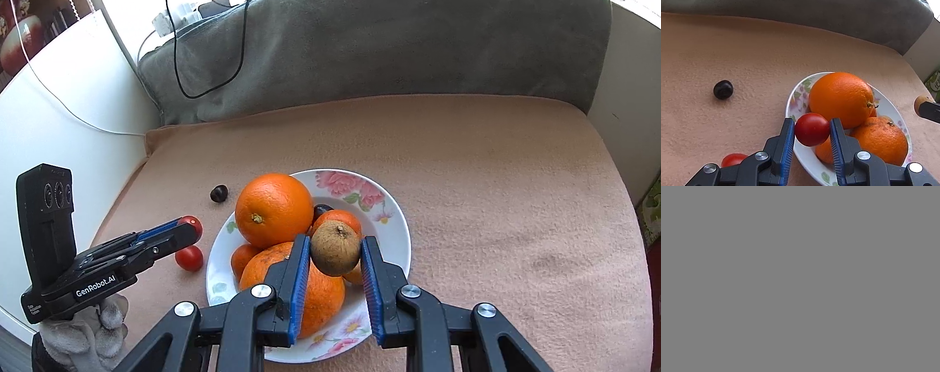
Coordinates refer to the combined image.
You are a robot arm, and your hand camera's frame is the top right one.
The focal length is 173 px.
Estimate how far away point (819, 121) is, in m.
0.116
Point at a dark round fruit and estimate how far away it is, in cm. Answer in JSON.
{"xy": [723, 89], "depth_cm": 17.5}
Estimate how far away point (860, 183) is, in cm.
6.6
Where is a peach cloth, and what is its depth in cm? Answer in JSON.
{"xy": [675, 117], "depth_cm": 14.0}
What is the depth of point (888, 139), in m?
0.152
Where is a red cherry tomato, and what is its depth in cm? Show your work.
Position in the image: (812, 129)
Endpoints: (799, 117), (824, 141)
Apparent size = sqrt((824 - 799)^2 + (141 - 117)^2) = 35 px
True size: about 2.4 cm
Distance from the camera = focal length * true size / apparent size = 173 * 2.4 / 35 = 11.9 cm
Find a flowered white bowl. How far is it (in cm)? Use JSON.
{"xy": [798, 95], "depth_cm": 19.9}
